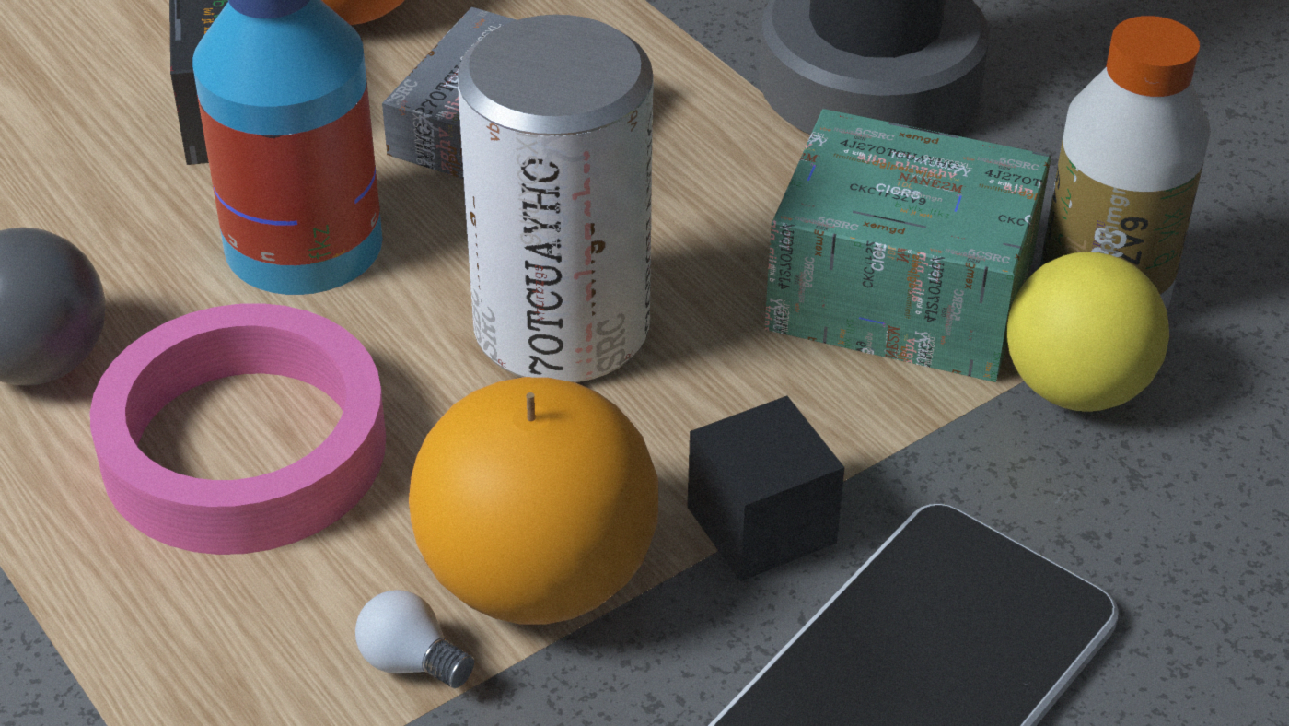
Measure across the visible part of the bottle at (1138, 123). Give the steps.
Real span ≈ 8.7 cm
Edges: (1107, 254), (1164, 17)
Span in pixels = sqrt((1164 - 1107)^2 + (254 - 17)^2) = 244 px
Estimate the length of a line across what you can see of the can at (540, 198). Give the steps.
Real span ≈ 6.4 cm
Edges: (465, 198), (651, 198)
Span in pixels = 651 - 465 = 186 px
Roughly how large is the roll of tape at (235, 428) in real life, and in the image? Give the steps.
Real span ≈ 9.8 cm
Edges: (95, 451), (382, 406)
Span in pixels = sqrt((382 - 95)^2 + (451 - 406)^2) = 291 px
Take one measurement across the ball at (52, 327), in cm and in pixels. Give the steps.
Real span ≈ 5.2 cm
Edges: (52, 233), (52, 380)
Span in pixels = 380 - 233 = 147 px
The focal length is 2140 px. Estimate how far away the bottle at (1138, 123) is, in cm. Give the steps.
Distance from the camera = focal length * real span / span in pixels = 2140 * 8.7 / 244 = 76.3 cm
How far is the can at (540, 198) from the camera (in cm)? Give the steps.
Distance from the camera = focal length * real span / span in pixels = 2140 * 6.4 / 186 = 73.6 cm
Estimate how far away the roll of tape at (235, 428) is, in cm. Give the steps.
Distance from the camera = focal length * real span / span in pixels = 2140 * 9.8 / 291 = 72.1 cm
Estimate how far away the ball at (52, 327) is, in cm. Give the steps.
Distance from the camera = focal length * real span / span in pixels = 2140 * 5.2 / 147 = 75.7 cm
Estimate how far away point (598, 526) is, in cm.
66.0
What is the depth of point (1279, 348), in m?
0.802
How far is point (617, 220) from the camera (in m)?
0.736
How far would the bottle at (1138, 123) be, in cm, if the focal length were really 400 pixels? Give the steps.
Distance from the camera = focal length * real span / span in pixels = 400 * 8.7 / 244 = 14.3 cm
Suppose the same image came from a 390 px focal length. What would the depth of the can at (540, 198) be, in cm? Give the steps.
Distance from the camera = focal length * real span / span in pixels = 390 * 6.4 / 186 = 13.4 cm
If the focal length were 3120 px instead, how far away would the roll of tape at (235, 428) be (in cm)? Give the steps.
Distance from the camera = focal length * real span / span in pixels = 3120 * 9.8 / 291 = 105.1 cm
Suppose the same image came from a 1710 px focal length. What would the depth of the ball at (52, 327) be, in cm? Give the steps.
Distance from the camera = focal length * real span / span in pixels = 1710 * 5.2 / 147 = 60.5 cm
